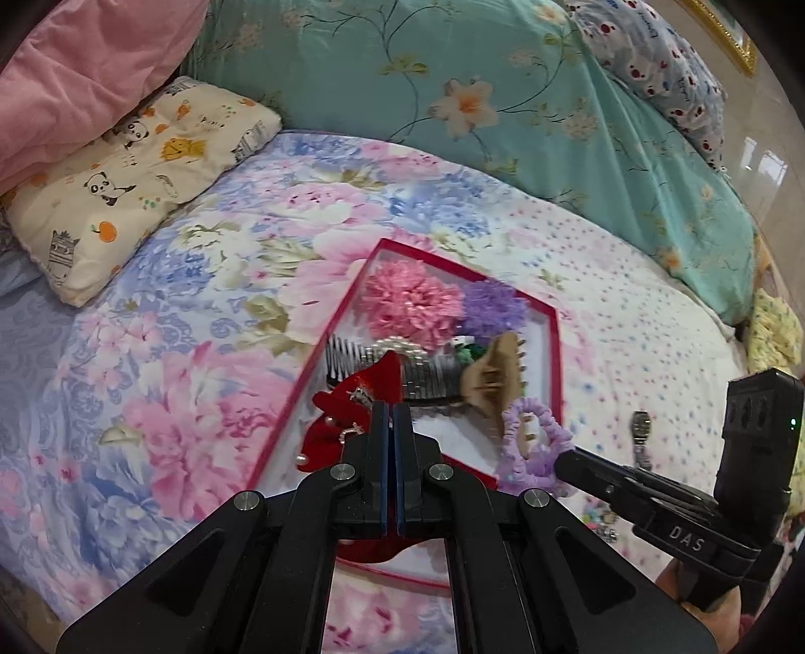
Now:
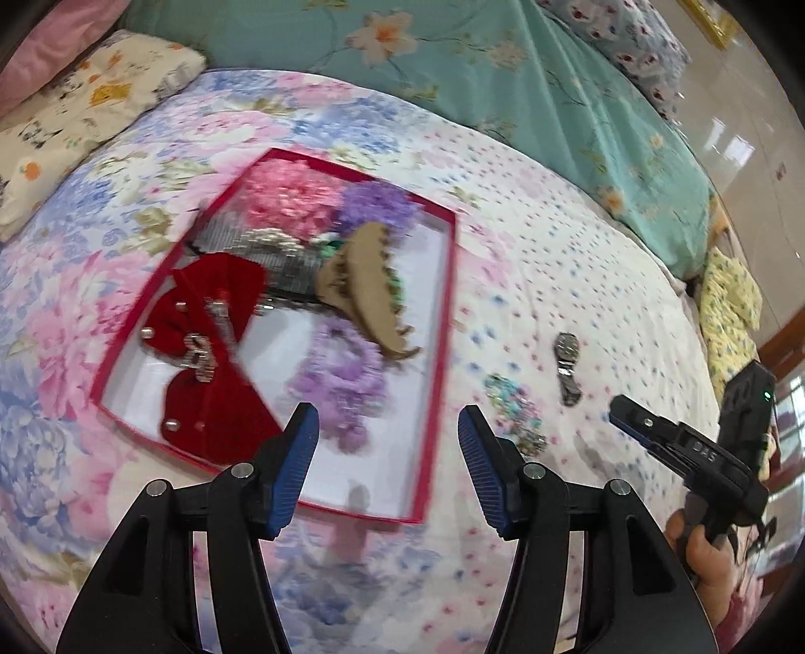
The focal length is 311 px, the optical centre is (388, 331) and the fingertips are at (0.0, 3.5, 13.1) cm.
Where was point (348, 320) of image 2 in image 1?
[488, 418]
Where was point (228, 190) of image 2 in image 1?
[350, 290]
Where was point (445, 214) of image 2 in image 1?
[545, 309]
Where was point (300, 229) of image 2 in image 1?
[427, 339]
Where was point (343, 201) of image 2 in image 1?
[465, 309]
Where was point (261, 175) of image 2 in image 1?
[386, 281]
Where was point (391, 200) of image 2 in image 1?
[502, 300]
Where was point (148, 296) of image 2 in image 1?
[291, 407]
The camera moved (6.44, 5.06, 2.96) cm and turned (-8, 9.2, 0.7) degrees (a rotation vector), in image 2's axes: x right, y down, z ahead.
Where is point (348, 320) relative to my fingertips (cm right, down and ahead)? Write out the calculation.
Match in image 1: (488, 418)
Lens distortion: too large to triangulate
Depth by eye ≈ 21.6 cm
Right of the camera = (x - centre x) * depth / focal length = (348 - 388) * 21.6 / 311 = -2.8 cm
Down from the camera = (y - centre y) * depth / focal length = (320 - 331) * 21.6 / 311 = -0.8 cm
Offset = (right, down, depth) - fingertips = (-2.8, -0.8, 21.6) - (0.0, 3.5, 13.1) = (-2.8, -4.3, 8.5) cm
Would the fingertips close on that exact spot? no
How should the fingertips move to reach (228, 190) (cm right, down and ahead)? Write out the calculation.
Match in image 1: (350, 290)
Lens distortion: too large to triangulate
Depth by eye ≈ 22.6 cm
Right of the camera ≈ -14.0 cm
Down from the camera ≈ -12.3 cm
Offset = (right, down, depth) - fingertips = (-14.0, -12.3, 22.6) - (0.0, 3.5, 13.1) = (-14.0, -15.8, 9.5) cm
Would the fingertips close on that exact spot? no
